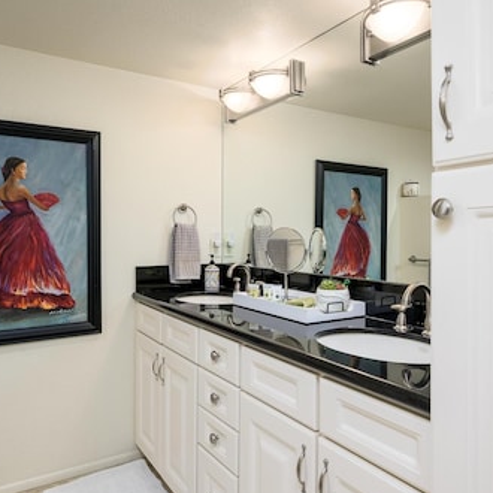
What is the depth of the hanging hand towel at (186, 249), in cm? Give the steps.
Edges: (184, 222), (183, 282)
Real span ≈ 35.3 cm
Apparent span = √((184 - 183)² + (282 - 222)²) = 60 px
Focal length ≈ 440 px
Distance from the camera = focal length × real span / apparent span = 440 × 35.3 / 60 = 258.9 cm
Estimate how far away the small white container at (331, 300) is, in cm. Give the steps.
Edges: (316, 300), (350, 300)
Real span ≈ 13.6 cm
Apparent span = 350 - 316 = 34 px
Distance from the camera = focal length × real span / apparent span = 440 × 13.6 / 34 = 176.0 cm
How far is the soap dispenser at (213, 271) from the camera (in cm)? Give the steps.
Edges: (212, 254), (212, 293)
Real span ≈ 23.8 cm
Apparent span = 293 - 254 = 39 px
Distance from the camera = focal length × real span / apparent span = 440 × 23.8 / 39 = 268.5 cm
